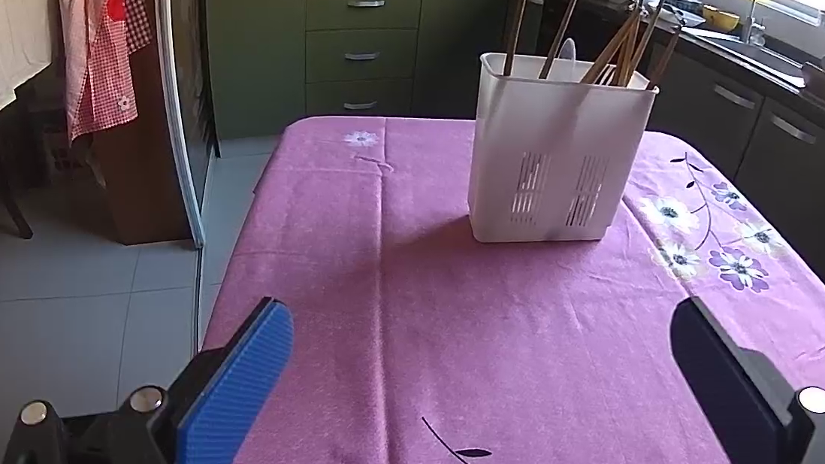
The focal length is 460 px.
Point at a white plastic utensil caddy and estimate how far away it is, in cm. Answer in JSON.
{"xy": [554, 145], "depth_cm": 36.9}
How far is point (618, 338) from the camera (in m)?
0.333
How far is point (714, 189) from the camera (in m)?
0.562
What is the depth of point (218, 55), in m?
1.568
